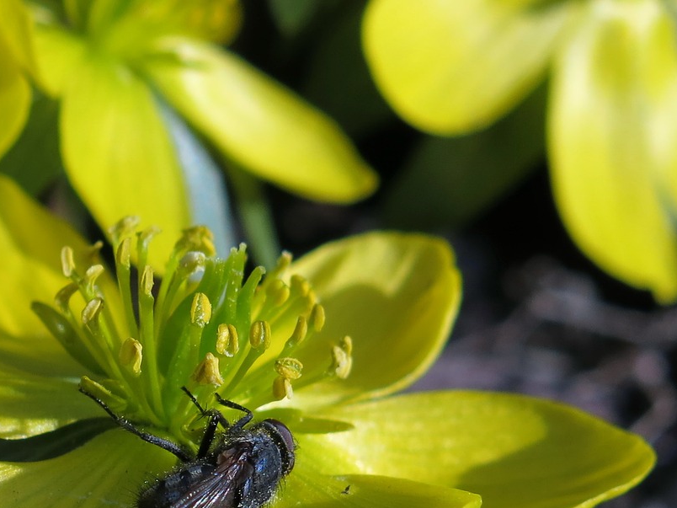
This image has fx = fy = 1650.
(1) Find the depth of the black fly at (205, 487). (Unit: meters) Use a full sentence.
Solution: The camera is separated from the black fly at (205, 487) by 0.063 meters.
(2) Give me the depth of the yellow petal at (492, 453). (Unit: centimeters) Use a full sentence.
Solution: The distance between the lens and the yellow petal at (492, 453) is 7.1 centimeters.
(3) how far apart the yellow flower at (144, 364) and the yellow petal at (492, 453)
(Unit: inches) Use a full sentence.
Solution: The yellow flower at (144, 364) and the yellow petal at (492, 453) sit about 0.6 inches from each other.
